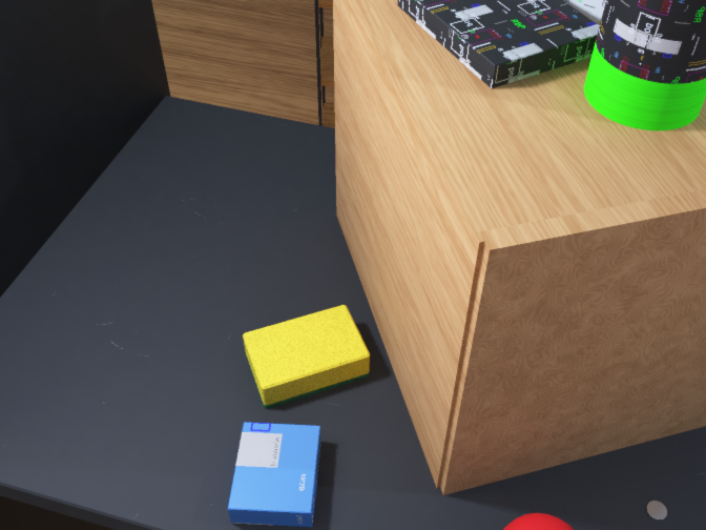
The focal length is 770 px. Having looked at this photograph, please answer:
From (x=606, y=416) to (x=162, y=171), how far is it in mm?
635

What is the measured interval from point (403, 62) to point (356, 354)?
0.295 m

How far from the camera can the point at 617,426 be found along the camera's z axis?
0.697m

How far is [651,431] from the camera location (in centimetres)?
72.6

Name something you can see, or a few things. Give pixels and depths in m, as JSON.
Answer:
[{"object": "coin", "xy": [657, 510], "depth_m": 0.689}, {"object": "box", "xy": [275, 474], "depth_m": 0.686}, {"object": "sponge", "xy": [306, 355], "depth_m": 0.764}]

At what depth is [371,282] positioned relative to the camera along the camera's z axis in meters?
0.825

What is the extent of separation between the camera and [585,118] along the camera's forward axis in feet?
1.849

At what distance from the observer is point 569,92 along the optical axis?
0.587 metres

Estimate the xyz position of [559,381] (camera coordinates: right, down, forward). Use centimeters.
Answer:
(16.5, 9.3, 60.9)

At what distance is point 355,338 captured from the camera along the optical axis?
0.779m

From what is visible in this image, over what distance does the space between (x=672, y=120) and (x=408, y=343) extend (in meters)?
0.300

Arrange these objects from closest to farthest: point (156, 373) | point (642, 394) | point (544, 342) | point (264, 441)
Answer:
point (544, 342) < point (642, 394) < point (264, 441) < point (156, 373)

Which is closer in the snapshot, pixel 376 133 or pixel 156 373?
pixel 376 133

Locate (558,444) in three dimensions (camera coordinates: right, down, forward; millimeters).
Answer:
(186, 162, 691)

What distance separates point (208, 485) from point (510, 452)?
275 millimetres

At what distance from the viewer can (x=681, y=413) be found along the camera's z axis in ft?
2.347

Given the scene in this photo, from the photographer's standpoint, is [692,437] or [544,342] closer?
[544,342]

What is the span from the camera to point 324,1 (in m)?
2.155
